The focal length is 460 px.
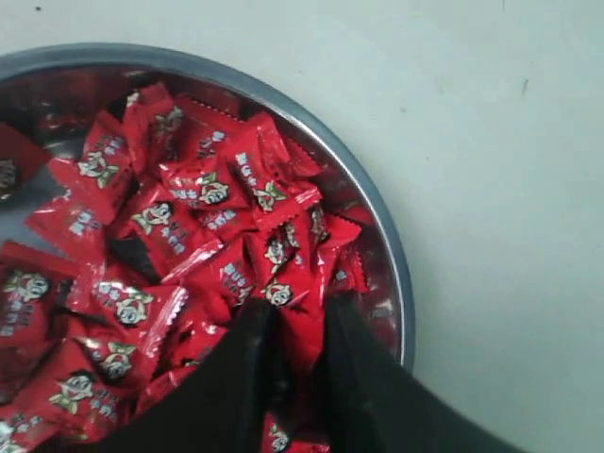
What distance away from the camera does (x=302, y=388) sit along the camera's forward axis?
100 millimetres

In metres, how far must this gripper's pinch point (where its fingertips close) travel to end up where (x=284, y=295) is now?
0.087

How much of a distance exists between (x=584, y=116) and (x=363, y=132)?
0.506 feet

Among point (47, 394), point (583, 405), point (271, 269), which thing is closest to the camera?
point (47, 394)

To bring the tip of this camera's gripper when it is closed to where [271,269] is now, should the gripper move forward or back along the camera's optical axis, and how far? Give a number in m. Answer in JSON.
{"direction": "forward", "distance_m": 0.085}

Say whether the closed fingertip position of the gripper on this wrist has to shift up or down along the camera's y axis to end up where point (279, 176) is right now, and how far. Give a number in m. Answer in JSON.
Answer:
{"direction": "up", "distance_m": 0.044}

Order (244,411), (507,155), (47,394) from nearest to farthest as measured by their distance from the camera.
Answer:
1. (244,411)
2. (47,394)
3. (507,155)

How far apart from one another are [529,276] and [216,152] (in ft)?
0.689

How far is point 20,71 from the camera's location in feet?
0.504

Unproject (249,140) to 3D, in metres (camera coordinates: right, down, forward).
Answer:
(-0.020, -0.026, 0.185)

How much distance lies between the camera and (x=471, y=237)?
10.61 inches

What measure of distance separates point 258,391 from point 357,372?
0.018m

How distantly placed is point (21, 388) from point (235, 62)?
157 millimetres

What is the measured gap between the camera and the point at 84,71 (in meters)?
0.162

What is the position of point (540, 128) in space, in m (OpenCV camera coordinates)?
(0.143, -0.047, 0.281)

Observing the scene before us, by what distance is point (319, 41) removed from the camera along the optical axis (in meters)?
0.229

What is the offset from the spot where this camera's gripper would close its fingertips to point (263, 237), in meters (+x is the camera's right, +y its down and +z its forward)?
(-0.016, -0.018, 0.084)

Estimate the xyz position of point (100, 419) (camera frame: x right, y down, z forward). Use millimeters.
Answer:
(-74, 79, 174)

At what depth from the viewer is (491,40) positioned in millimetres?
264

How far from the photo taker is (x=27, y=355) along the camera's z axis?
17.1cm

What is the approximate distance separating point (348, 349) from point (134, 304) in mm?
125

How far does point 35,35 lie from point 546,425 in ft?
1.161

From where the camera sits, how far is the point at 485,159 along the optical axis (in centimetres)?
26.9

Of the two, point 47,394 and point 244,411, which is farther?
point 47,394

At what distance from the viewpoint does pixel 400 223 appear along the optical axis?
9.96 inches

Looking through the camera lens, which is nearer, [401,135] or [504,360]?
[401,135]

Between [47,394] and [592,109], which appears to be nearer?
[47,394]
